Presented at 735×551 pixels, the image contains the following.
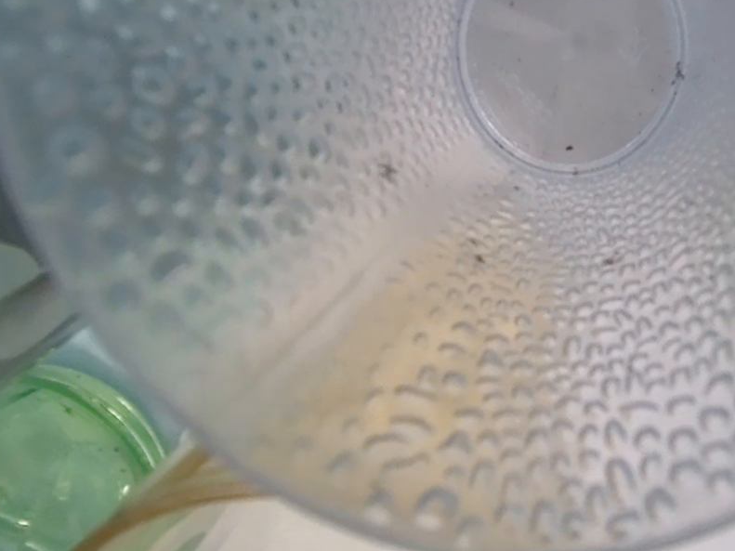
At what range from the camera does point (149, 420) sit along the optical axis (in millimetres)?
200

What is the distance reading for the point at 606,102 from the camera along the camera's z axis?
0.402ft

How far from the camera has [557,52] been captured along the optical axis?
123mm

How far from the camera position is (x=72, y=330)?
14.4cm

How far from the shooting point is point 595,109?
0.406ft
